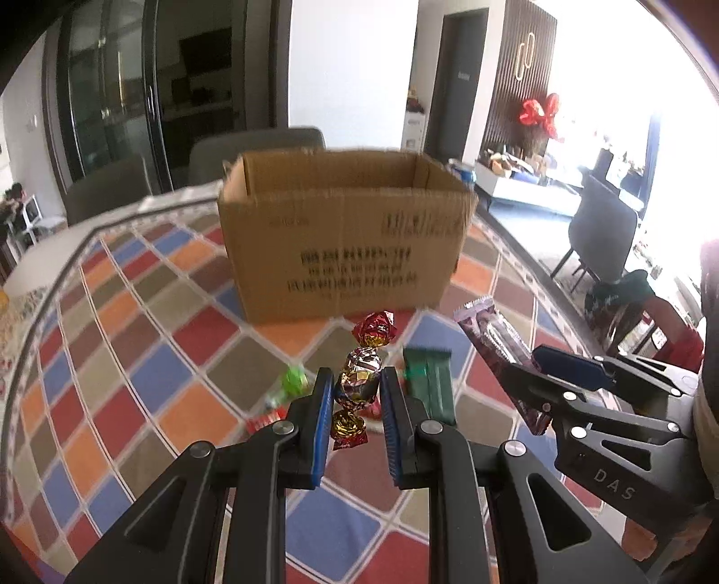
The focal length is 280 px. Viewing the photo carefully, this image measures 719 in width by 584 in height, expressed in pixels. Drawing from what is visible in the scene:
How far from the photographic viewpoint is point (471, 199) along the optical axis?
8.70 inches

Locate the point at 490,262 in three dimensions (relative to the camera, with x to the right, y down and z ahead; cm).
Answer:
(22.0, -7.1, 41.2)

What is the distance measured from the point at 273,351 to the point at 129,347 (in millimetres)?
194

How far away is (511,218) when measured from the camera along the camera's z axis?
219.8 centimetres

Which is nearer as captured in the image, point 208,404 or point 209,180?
point 208,404

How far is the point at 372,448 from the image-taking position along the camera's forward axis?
0.214m

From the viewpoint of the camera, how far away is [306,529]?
0.526 ft

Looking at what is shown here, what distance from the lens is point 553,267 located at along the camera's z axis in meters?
1.717

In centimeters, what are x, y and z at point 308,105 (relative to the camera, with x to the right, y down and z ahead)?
(-22.8, -94.9, 104.7)

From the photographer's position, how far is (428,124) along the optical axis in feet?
9.294

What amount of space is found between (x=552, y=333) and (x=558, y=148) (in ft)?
9.768

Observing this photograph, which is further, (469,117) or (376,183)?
(469,117)

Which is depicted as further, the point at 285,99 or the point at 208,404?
the point at 285,99

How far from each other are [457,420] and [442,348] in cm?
8.4

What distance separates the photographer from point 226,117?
2.295 meters

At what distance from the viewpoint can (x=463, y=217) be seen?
231 mm

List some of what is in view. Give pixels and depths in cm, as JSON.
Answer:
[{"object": "cardboard box", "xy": [346, 233], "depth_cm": 22.3}]

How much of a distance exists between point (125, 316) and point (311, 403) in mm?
358
